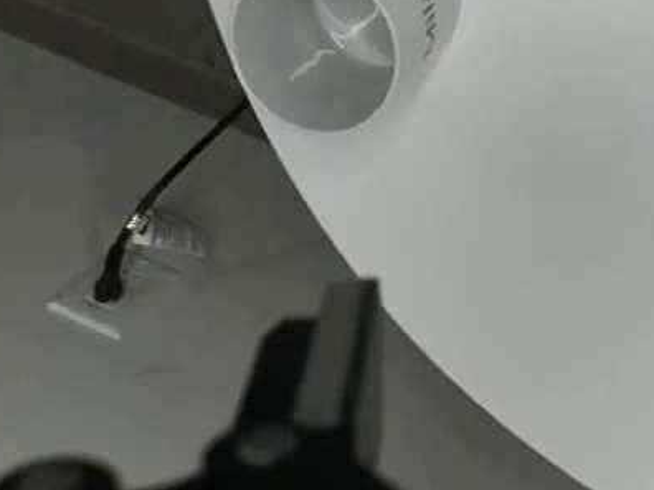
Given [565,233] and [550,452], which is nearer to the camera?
[565,233]

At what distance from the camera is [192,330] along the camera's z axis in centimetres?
113.4

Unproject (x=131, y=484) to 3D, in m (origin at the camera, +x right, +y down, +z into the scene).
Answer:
(-0.145, 0.181, 0.957)

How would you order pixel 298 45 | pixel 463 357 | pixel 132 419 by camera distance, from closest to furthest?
pixel 298 45
pixel 463 357
pixel 132 419

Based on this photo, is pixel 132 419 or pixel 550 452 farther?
pixel 132 419

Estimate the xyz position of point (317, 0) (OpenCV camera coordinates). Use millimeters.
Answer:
(-4, -118, 582)

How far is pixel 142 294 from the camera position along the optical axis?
1161 millimetres

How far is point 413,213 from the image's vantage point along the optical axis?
2.186 feet

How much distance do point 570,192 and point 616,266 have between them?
0.048m

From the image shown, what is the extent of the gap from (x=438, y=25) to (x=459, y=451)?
554 mm

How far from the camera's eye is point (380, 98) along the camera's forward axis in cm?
55.2

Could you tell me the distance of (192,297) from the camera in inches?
46.42

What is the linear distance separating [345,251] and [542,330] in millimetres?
121

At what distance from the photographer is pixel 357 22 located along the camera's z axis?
591 mm

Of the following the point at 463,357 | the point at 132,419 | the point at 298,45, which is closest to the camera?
the point at 298,45

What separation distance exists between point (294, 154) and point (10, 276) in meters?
0.541

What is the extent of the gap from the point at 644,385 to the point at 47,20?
1.198m

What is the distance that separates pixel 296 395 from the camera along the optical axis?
0.443ft

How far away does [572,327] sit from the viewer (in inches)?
25.82

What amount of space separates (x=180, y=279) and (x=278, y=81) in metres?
0.640

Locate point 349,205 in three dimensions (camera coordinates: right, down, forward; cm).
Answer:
(1.4, -2.2, 68.2)

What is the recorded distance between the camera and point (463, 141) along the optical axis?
0.635 metres
